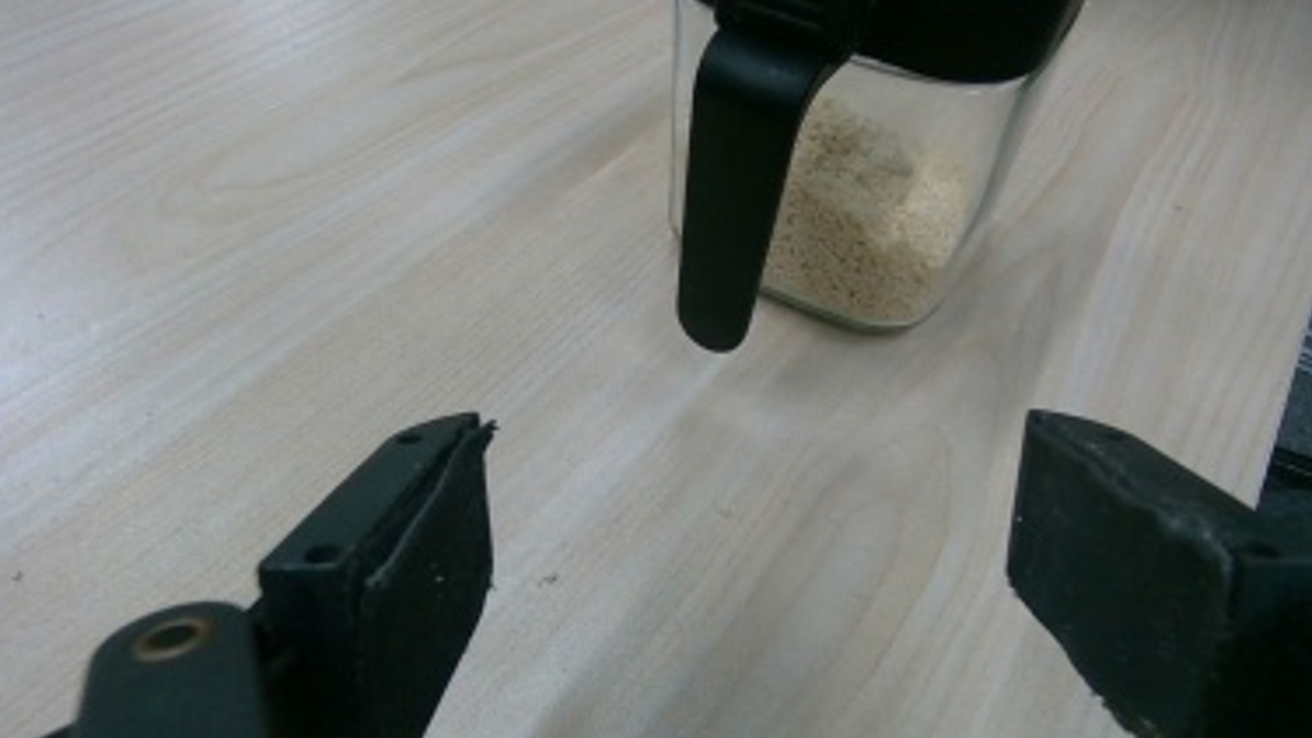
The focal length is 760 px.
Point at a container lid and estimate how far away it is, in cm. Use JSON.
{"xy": [974, 33], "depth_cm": 11.9}
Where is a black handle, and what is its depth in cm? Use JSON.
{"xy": [781, 43], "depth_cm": 11.9}
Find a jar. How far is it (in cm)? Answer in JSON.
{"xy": [837, 145], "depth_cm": 14.7}
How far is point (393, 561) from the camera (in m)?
0.070
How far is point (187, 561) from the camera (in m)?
0.141
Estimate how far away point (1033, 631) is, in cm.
14.0
